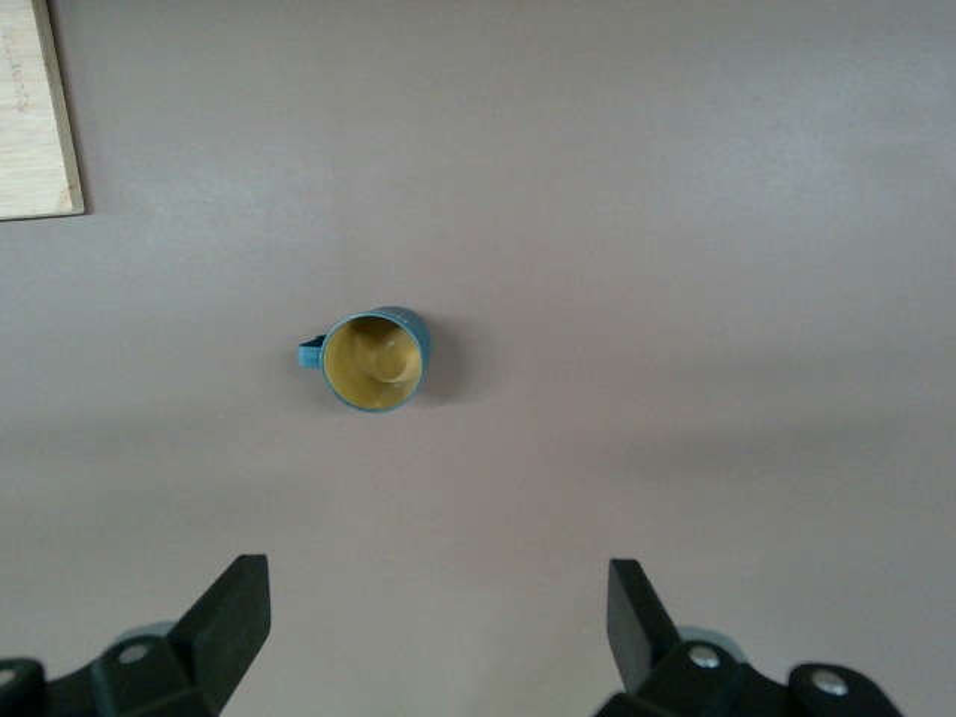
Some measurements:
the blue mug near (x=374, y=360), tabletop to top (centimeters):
9.7
